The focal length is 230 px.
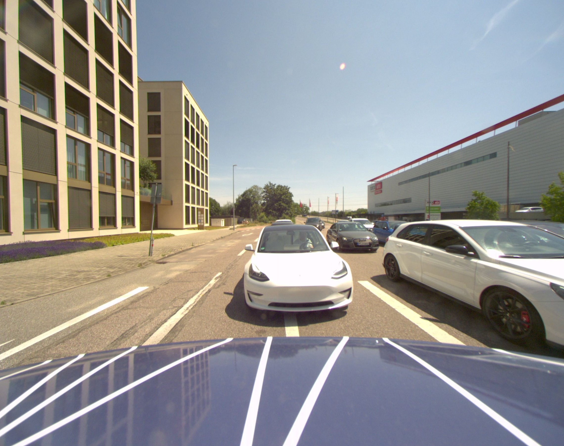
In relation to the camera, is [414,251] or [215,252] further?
[215,252]

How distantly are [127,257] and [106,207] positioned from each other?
438 inches

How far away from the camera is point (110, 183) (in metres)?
19.1

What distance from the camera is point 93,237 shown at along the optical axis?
16.6 meters

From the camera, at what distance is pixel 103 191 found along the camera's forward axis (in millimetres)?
17784

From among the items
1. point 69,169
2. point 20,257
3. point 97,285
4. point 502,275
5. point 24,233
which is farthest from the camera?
point 69,169

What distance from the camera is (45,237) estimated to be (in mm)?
12969

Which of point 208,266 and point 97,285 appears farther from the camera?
point 208,266

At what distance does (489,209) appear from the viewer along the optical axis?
38.1 meters

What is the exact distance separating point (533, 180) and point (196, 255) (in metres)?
86.5

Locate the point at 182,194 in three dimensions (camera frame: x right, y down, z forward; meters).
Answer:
(-15.70, -4.48, 34.27)

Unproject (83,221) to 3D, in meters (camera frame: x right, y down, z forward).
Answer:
(-14.76, -0.13, 15.85)

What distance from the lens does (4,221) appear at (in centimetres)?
1106

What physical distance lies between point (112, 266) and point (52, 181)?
10.0m

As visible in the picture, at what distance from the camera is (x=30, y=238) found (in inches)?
477

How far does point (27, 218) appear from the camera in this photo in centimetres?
1245

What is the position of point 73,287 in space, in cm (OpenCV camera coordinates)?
(-601, 184, 613)

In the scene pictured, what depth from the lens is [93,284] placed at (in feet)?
21.2

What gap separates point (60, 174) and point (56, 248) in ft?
19.4

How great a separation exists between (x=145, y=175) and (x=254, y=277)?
33.3 m

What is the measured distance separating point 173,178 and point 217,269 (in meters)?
31.2

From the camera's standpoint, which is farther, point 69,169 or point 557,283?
point 69,169

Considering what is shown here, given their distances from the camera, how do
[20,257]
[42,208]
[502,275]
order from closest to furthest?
[502,275]
[20,257]
[42,208]
